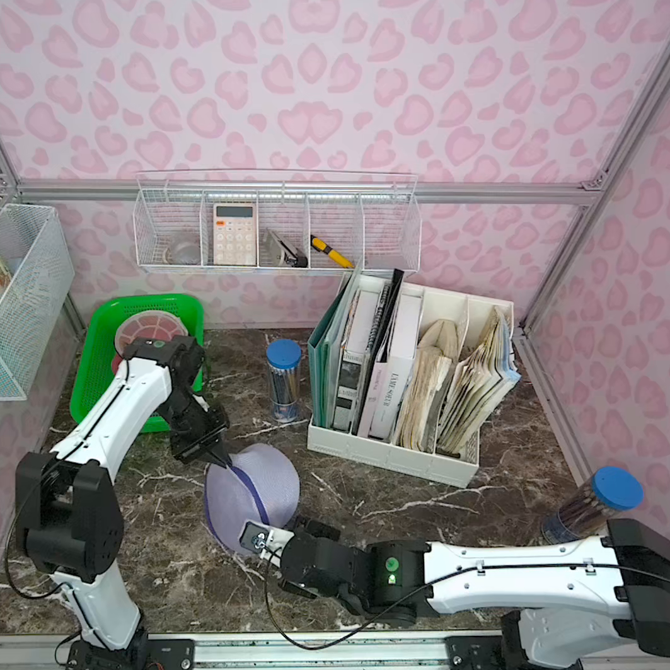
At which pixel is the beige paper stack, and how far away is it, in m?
(416, 428), 0.894 m
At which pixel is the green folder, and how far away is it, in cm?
(324, 340), 76.6 cm
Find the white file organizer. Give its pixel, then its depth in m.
(414, 374), 0.871 m
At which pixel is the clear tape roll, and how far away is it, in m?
(185, 253), 0.953 m
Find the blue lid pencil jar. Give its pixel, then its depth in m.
(284, 355), 0.904 m
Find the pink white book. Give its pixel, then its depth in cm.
(391, 378), 85.6 cm
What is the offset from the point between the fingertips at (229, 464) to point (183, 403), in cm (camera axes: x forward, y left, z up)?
-10.4, 5.8, 11.4
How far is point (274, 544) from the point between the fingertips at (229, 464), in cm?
22.1
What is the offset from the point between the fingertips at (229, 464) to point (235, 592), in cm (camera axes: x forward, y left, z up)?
1.0, -0.9, -22.6
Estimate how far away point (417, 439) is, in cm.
89.4
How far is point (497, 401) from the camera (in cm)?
84.4
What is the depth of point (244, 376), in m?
1.13
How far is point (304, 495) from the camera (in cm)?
93.5
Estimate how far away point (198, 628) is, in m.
0.79
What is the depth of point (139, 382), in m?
0.59
